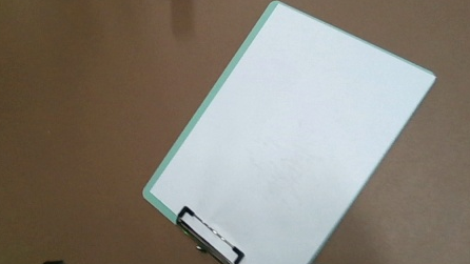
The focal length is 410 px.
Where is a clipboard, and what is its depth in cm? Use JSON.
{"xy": [311, 103], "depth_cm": 48.0}
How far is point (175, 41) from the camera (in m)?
0.578
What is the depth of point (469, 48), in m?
0.432
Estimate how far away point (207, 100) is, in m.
0.533
